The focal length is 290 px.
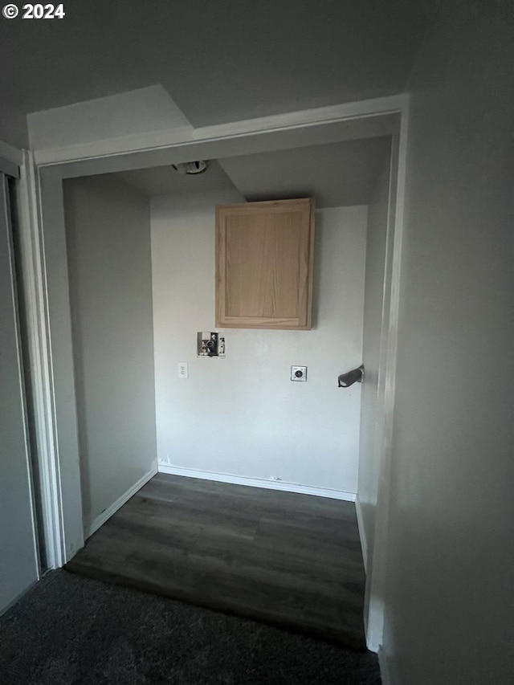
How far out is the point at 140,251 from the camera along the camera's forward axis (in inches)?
88.6

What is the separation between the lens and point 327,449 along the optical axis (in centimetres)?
226

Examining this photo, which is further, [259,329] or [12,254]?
[259,329]

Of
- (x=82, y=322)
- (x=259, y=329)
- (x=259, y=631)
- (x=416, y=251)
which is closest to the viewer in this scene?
(x=416, y=251)

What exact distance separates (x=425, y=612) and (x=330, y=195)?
6.56 ft

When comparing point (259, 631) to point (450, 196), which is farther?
point (259, 631)

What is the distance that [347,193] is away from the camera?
1.82m

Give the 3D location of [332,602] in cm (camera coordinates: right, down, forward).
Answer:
(38, 132, 145)

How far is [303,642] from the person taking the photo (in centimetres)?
127

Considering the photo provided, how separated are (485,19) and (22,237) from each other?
1794mm

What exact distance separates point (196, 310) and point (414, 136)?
178 cm

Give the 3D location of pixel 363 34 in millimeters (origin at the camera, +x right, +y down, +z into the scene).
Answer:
(309, -893, 829)

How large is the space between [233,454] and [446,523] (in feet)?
6.61

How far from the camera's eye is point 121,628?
132 cm

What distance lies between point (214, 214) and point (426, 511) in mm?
2211

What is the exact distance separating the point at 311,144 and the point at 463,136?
2.43 ft

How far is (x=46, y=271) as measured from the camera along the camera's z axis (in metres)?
1.46

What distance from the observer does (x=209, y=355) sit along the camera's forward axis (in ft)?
7.79

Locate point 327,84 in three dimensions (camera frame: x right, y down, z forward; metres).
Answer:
(0.24, -0.89, 0.98)

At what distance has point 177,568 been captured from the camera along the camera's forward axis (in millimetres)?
1646

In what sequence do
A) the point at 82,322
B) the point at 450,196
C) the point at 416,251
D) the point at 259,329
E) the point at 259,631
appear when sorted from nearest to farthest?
1. the point at 450,196
2. the point at 416,251
3. the point at 259,631
4. the point at 82,322
5. the point at 259,329

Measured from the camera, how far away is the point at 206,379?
7.89 ft
